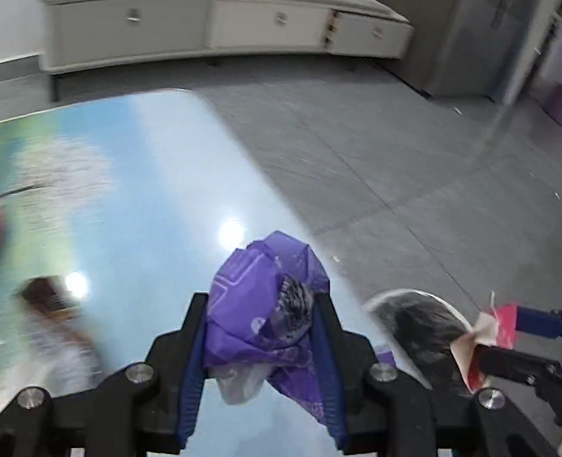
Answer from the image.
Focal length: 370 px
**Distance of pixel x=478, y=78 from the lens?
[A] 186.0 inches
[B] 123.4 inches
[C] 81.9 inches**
[C] 81.9 inches

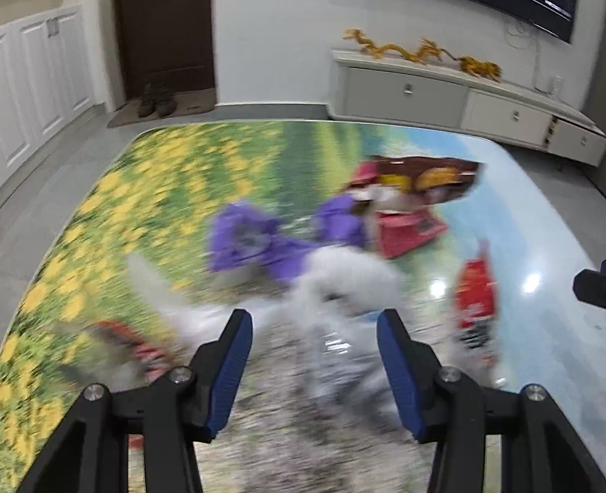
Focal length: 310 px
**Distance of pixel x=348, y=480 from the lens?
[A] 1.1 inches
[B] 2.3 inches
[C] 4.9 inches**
[C] 4.9 inches

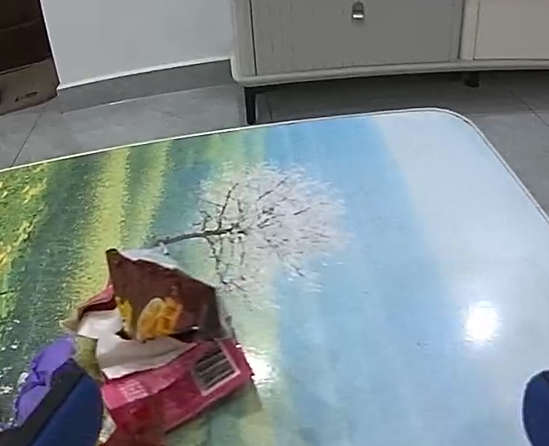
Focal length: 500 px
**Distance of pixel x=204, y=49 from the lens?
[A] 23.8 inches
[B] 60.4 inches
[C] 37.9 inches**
[B] 60.4 inches

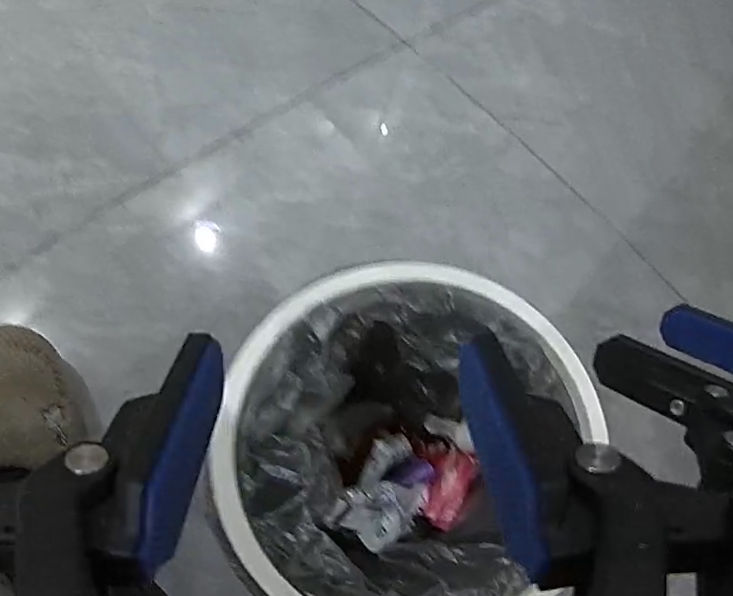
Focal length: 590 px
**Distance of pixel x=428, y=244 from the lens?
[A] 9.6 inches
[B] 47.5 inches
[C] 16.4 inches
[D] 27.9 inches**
[D] 27.9 inches

